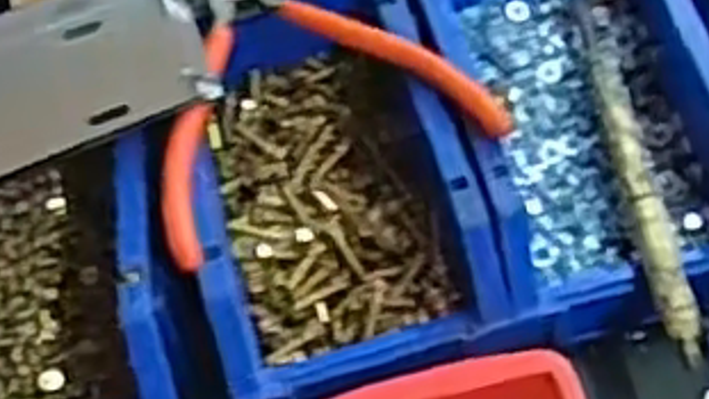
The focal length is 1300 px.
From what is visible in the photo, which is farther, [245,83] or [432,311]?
[245,83]

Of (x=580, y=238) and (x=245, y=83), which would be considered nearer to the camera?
(x=580, y=238)

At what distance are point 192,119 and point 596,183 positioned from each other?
0.154 meters

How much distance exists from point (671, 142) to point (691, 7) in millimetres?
53

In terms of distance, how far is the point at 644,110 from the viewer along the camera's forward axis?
511 mm

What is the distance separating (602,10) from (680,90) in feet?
0.170

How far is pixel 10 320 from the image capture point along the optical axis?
1.645 ft

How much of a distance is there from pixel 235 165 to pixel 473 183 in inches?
4.71

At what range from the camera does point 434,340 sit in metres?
0.456

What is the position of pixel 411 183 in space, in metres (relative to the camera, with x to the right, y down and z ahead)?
(0.022, -0.006, 0.504)

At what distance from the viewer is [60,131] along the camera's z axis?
0.467 metres

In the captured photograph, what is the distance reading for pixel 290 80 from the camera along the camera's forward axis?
541 mm

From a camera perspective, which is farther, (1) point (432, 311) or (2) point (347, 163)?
(2) point (347, 163)

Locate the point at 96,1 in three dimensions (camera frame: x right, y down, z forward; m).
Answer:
(-0.097, -0.075, 0.500)

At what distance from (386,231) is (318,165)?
5.4cm

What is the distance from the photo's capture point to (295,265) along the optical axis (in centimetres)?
48.7

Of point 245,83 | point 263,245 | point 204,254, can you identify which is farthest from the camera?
point 245,83

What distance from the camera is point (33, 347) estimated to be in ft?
1.636

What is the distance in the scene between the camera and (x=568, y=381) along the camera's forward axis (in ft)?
1.370

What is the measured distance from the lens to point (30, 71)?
48.7 cm

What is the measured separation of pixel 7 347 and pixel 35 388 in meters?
0.019

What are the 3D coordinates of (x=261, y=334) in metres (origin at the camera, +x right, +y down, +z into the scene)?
(-0.033, 0.048, 0.474)

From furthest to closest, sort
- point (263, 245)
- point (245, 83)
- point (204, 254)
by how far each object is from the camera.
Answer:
point (245, 83) > point (263, 245) > point (204, 254)
